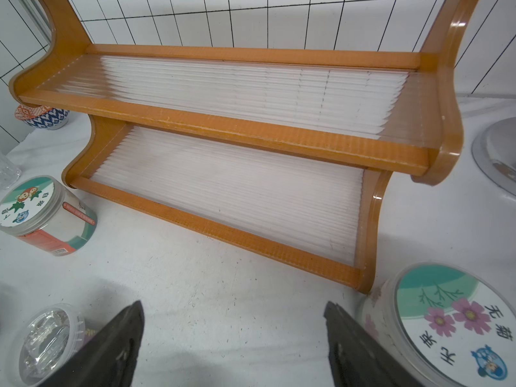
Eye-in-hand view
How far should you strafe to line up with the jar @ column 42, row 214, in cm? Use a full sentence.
The off-center distance of the jar @ column 42, row 214 from the gripper centerline is 24.9 cm to the left.
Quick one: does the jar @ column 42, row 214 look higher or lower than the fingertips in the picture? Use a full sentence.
The jar @ column 42, row 214 is higher in the picture.
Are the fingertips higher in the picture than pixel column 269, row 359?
Yes.
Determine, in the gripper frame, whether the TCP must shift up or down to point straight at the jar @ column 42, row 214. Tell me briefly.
Go down.
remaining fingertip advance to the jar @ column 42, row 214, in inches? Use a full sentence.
Depth-wise, along the approach, the jar @ column 42, row 214 lies in front of the fingers by 6.9 in.
